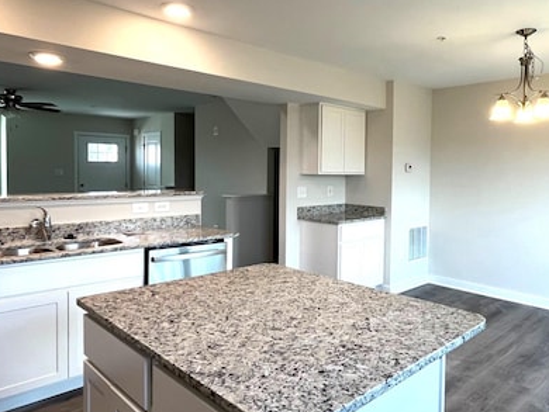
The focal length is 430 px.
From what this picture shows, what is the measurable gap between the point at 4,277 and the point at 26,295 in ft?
0.51

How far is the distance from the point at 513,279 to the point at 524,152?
1362 millimetres

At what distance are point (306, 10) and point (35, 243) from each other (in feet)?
7.55

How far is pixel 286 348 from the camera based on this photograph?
4.31ft

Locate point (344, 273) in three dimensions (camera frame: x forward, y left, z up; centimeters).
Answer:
(427, -72, -67)

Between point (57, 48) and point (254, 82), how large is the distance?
136 centimetres

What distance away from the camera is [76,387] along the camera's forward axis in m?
3.03

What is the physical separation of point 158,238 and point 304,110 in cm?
204

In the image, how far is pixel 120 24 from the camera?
9.24ft

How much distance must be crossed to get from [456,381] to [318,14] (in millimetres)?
2601

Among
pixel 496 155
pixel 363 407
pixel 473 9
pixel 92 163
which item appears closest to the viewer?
pixel 363 407

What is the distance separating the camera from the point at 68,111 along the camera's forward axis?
30.9 feet

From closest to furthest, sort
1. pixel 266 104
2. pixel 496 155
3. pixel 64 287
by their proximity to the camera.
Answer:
1. pixel 64 287
2. pixel 496 155
3. pixel 266 104

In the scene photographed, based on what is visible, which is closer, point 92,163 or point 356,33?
point 356,33

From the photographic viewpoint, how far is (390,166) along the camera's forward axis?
14.9 feet

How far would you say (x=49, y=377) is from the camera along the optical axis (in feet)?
9.32

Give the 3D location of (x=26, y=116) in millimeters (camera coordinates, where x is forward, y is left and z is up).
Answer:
(9189, 4739, 1790)

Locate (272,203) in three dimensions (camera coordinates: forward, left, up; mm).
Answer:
(6072, -11, 49)

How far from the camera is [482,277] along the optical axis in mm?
4572

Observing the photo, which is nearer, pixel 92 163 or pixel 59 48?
pixel 59 48

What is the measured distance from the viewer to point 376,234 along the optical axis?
15.0 feet

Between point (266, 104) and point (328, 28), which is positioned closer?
point (328, 28)

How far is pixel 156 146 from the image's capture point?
9567mm
